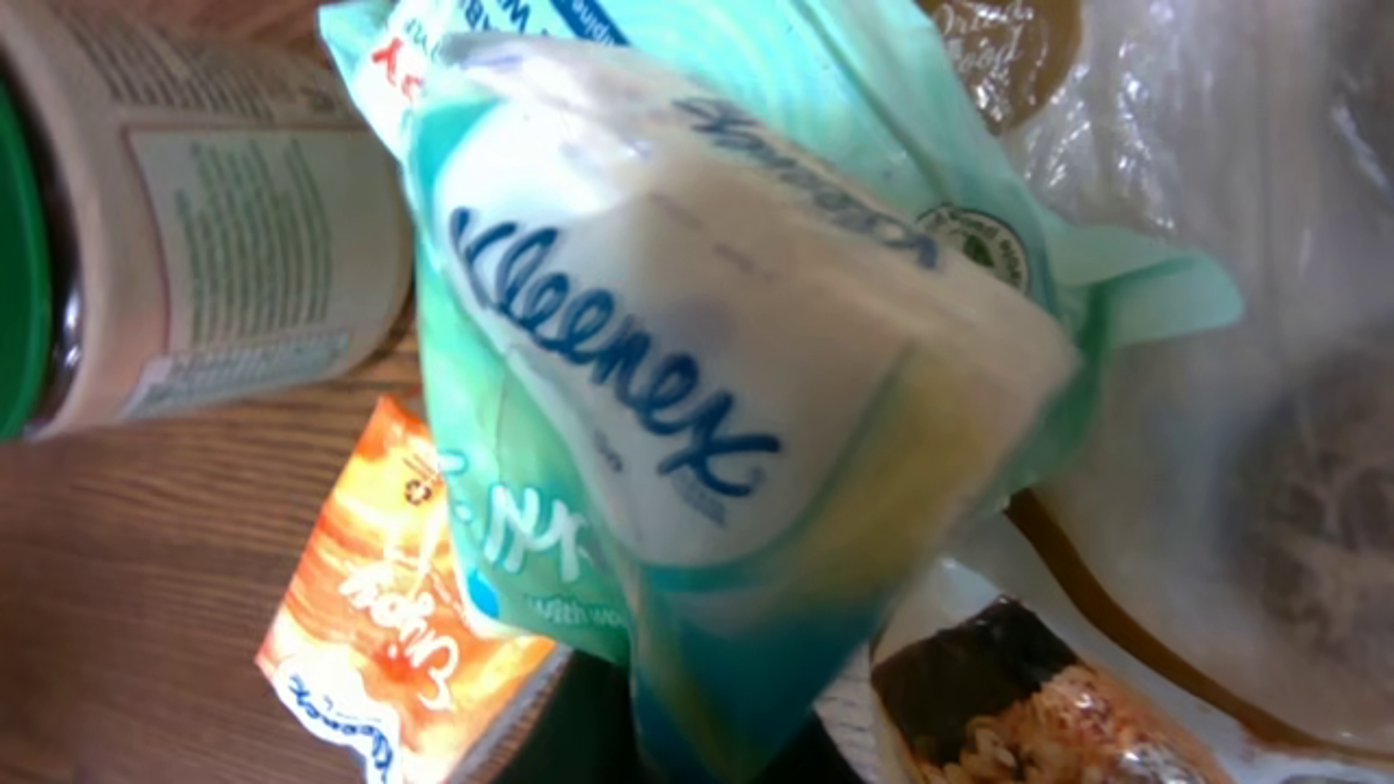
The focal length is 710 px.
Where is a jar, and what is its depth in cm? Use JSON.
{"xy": [205, 229], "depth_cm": 10.0}
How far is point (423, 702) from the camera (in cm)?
12.4
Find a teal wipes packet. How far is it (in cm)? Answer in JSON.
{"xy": [835, 66], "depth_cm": 7.8}
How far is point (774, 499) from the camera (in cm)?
6.0
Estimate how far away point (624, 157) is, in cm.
6.8
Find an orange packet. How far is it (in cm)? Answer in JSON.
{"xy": [408, 687], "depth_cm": 12.4}
